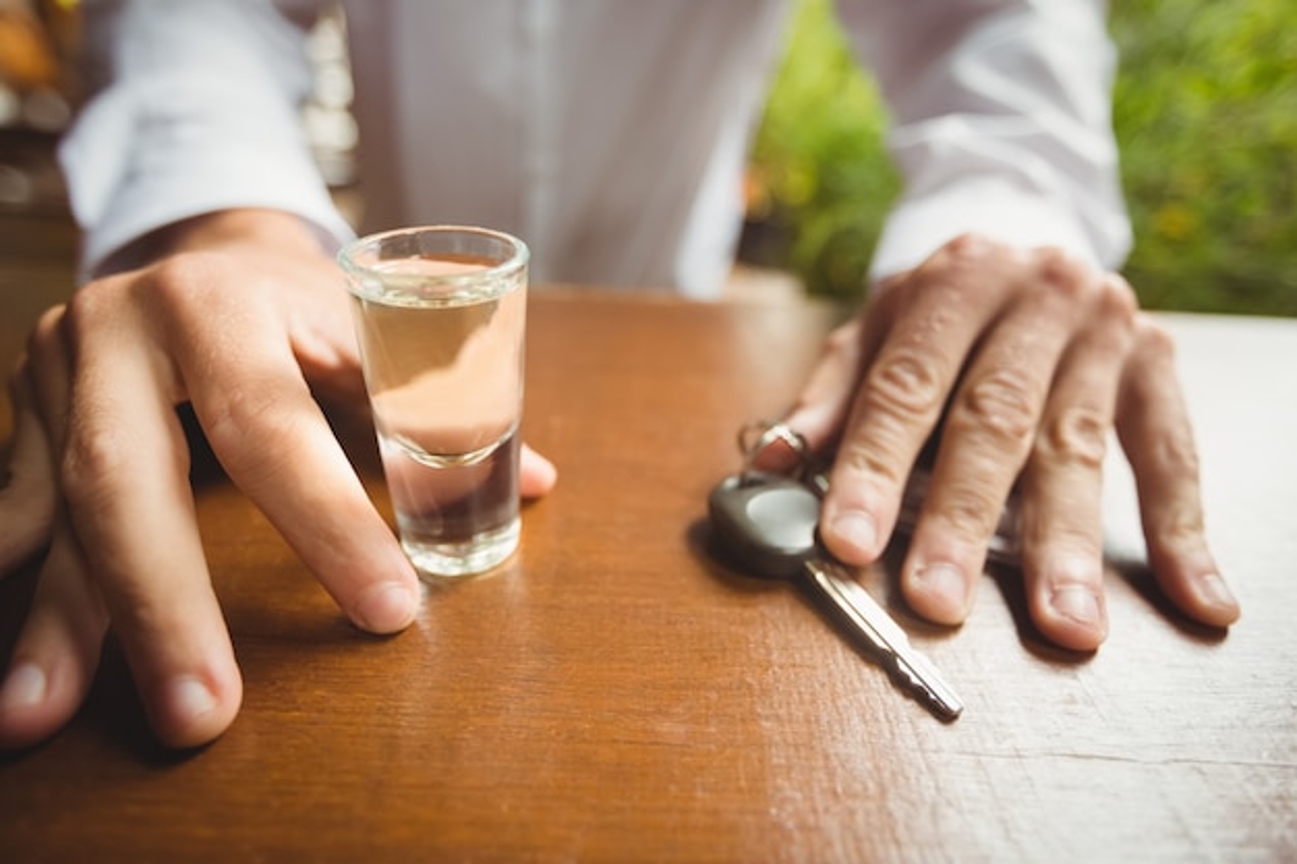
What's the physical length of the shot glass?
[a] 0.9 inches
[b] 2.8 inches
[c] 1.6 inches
b
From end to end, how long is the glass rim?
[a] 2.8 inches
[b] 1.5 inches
b
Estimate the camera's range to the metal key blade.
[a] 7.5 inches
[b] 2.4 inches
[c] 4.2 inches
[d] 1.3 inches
a
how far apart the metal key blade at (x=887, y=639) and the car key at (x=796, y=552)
1.1 inches
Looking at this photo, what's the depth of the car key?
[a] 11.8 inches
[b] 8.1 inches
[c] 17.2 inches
b
